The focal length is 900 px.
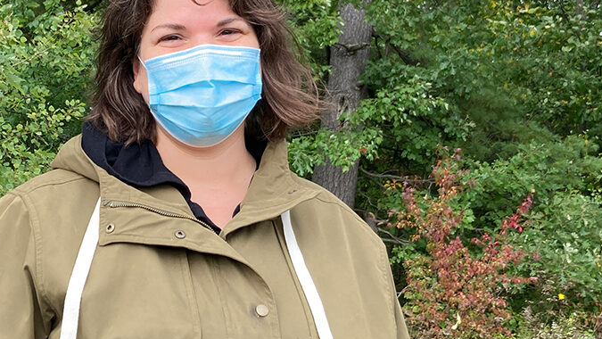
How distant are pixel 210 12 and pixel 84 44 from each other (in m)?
7.87

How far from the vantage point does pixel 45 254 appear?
1.54 meters

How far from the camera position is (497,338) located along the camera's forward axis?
8363 millimetres

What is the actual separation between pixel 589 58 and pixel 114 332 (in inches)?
544

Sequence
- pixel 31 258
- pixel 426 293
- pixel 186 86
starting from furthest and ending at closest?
pixel 426 293, pixel 186 86, pixel 31 258

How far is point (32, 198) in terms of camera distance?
1613 mm

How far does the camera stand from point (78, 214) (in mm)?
1622

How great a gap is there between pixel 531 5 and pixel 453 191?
7307mm

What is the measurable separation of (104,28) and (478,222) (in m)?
11.2

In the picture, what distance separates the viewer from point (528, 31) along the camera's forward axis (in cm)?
1432

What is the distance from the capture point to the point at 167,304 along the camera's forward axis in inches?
60.8

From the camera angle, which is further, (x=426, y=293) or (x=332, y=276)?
(x=426, y=293)

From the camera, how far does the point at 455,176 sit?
36.2ft

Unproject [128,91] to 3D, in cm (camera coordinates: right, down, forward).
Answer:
(-36, -16, 191)

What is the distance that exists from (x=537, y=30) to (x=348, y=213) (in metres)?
12.9

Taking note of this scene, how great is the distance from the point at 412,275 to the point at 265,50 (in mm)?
8127

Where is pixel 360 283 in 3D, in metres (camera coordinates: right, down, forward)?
(0.12, 0.23, 1.82)

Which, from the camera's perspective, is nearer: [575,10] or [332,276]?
[332,276]

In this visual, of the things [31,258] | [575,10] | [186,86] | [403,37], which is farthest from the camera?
[575,10]

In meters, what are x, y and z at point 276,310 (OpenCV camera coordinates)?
(-0.05, 0.25, 1.62)

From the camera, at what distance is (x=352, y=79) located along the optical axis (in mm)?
12566

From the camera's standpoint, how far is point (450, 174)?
10.7m

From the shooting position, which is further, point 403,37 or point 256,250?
point 403,37
